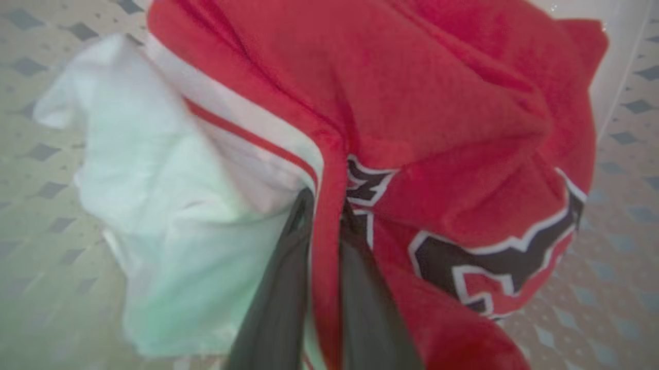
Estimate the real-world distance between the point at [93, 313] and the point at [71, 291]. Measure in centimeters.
1.0
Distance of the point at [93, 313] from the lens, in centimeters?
7.8
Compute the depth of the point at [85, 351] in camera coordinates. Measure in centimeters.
7.1
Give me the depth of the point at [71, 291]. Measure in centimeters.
7.5
